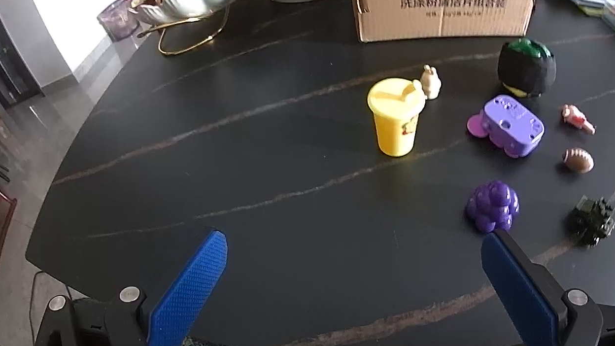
[request] Moving sideways, through which edge could the purple grape-cluster toy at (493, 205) leave the frame after the shorter trip: right or left?
[reply] Right
[request] A bar sliding in from the right side of the image would reach which one last, the yellow plastic cup or the purple grape-cluster toy?
[reply] The yellow plastic cup
